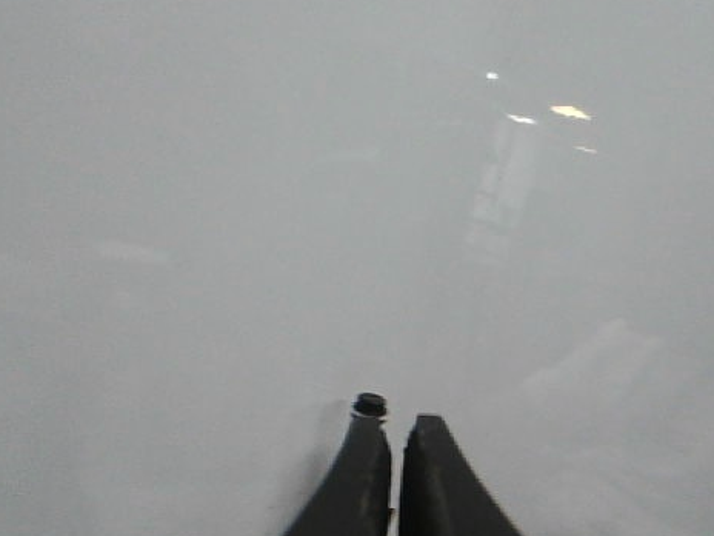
Q1. Is the spot at pixel (191, 127) or is the spot at pixel (382, 194) the farther one from the camera?
A1. The spot at pixel (382, 194)

Q2. how far away is the spot at pixel (485, 319) from the camera in this shot
Answer in centimeters.
A2. 38.6 centimetres

Q3. Which of the spot at pixel (568, 250) and the spot at pixel (696, 164) is at the front, depth-wise?
A3. The spot at pixel (568, 250)

